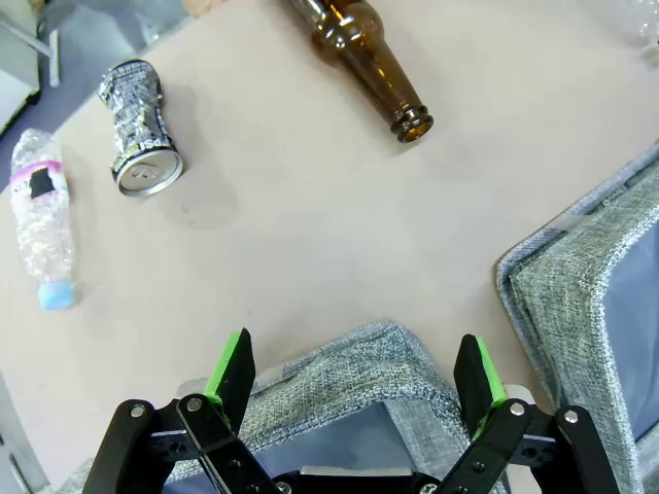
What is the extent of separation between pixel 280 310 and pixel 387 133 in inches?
5.47

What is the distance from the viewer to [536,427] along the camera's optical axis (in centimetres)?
8.6

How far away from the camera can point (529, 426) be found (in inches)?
3.38

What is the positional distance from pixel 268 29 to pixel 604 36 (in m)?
0.30

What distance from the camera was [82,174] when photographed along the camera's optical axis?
281mm

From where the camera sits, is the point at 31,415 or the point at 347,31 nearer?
the point at 347,31

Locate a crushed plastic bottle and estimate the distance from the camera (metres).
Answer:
[41, 216], 0.267 metres

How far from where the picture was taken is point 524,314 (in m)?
0.21

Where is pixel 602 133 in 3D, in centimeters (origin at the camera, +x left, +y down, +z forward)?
(-20.7, -9.0, 21.9)

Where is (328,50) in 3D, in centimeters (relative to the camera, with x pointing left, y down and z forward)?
(0.0, -15.0, 25.1)

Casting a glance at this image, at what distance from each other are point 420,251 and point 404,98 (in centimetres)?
9.8

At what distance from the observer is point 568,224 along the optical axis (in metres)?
0.22

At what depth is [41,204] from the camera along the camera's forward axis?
26.6cm

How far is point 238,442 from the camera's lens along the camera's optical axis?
0.263ft

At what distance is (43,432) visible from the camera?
0.27 metres

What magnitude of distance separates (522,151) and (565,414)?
0.20 meters

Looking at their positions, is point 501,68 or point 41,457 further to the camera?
point 41,457

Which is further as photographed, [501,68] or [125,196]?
[125,196]
